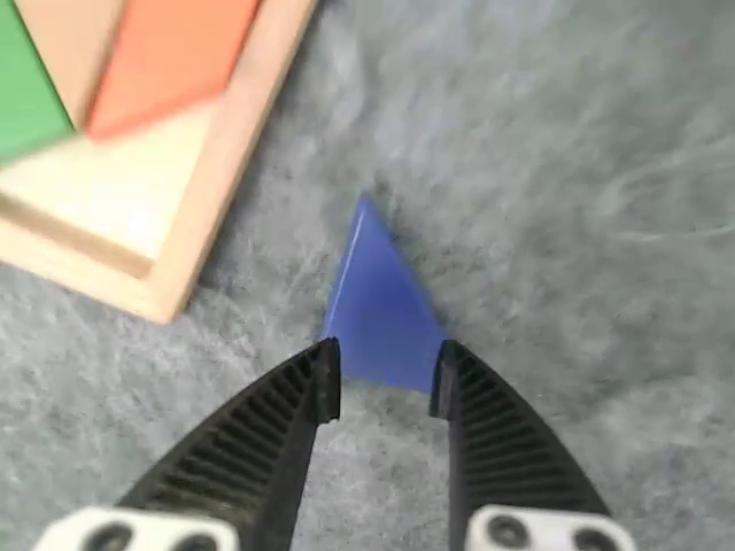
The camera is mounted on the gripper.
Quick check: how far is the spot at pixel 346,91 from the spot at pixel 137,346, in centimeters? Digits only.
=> 8.9
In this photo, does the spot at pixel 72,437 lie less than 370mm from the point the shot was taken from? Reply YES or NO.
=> YES
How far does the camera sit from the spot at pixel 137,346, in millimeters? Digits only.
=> 144
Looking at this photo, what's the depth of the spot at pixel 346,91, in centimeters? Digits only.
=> 13.1
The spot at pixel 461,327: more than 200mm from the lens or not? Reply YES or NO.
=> NO
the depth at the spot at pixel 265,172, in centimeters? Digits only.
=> 13.5
